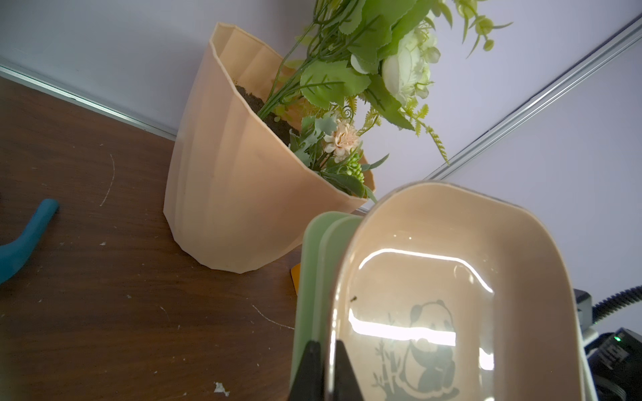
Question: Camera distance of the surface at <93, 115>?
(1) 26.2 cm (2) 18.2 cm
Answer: (1)

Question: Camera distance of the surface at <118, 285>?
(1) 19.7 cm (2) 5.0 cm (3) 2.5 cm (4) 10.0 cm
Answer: (1)

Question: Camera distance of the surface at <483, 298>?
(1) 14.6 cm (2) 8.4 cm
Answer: (1)

